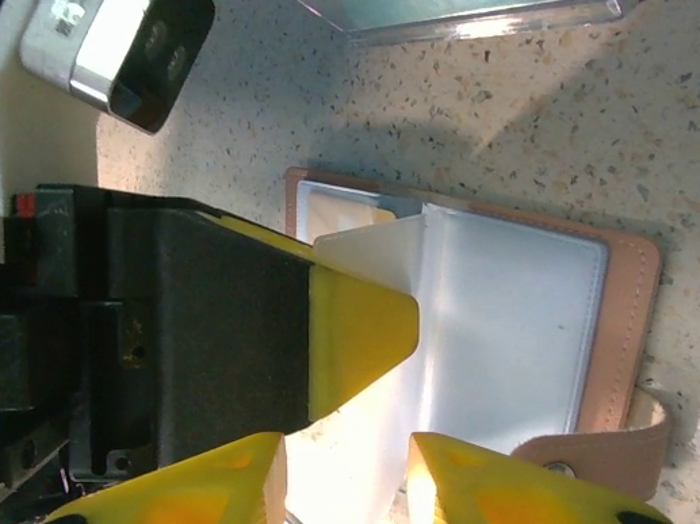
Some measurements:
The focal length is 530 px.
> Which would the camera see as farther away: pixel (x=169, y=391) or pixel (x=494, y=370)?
pixel (x=494, y=370)
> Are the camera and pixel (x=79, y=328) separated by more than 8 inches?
No
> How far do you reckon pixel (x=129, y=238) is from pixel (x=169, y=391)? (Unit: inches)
1.4
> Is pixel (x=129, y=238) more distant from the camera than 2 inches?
Yes
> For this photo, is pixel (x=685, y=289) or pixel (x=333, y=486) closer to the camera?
pixel (x=685, y=289)
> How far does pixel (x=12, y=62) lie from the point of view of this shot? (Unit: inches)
4.6
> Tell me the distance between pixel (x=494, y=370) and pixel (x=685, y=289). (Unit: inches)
2.3
